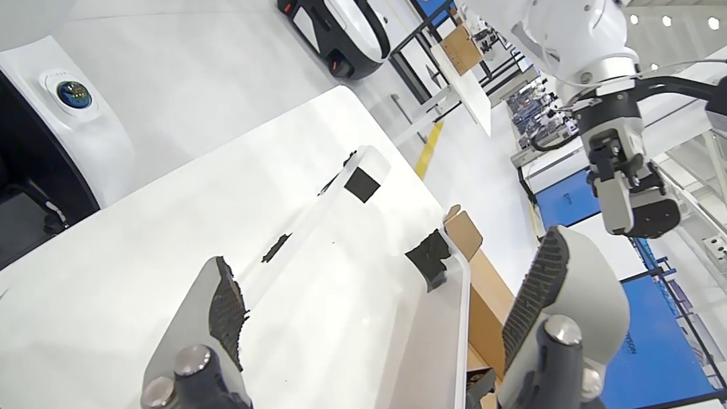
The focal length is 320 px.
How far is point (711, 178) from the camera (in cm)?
484.1
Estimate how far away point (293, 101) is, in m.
1.547
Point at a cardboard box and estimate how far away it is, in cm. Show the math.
Position in the image: (460, 48)
Edges: (450, 33), (473, 66)
Size in the image = sqrt((473 - 450)^2 + (66 - 33)^2) = 40 px
True size: about 18.3 cm
Distance from the camera = focal length * true size / size in the image = 320 * 18.3 / 40 = 146.4 cm
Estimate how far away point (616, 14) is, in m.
0.313
